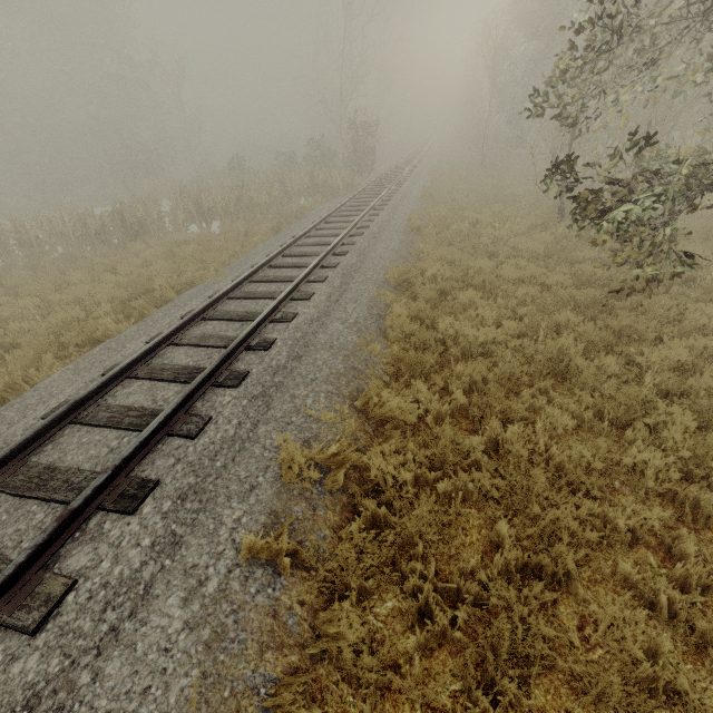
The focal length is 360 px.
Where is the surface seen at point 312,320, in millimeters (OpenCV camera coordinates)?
(-875, -720, 7090)

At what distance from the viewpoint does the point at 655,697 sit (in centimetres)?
261

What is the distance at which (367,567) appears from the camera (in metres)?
3.32

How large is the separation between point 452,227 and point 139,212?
13.7 meters

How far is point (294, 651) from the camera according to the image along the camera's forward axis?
2.93m

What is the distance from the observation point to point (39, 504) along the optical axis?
3814 mm

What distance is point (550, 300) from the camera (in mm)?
7191

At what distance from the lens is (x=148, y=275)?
1141 centimetres

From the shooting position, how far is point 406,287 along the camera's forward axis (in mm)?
9086

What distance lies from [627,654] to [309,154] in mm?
32339

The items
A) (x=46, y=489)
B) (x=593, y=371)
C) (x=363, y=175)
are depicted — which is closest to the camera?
(x=46, y=489)

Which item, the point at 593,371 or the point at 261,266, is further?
the point at 261,266

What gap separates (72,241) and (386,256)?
14400mm

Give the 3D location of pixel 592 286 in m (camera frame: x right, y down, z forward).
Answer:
(5.30, -1.57, 8.02)

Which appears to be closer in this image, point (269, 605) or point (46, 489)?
point (269, 605)

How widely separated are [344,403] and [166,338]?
12.2ft

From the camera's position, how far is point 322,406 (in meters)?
4.93

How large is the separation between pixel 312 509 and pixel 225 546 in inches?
35.3

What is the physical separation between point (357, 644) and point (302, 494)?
1.42m

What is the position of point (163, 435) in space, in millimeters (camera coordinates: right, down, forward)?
(-2412, 980, 4449)

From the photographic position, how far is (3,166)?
1214 inches

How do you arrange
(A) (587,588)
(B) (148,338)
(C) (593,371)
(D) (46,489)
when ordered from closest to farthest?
(A) (587,588)
(D) (46,489)
(C) (593,371)
(B) (148,338)

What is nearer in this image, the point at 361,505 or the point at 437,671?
the point at 437,671
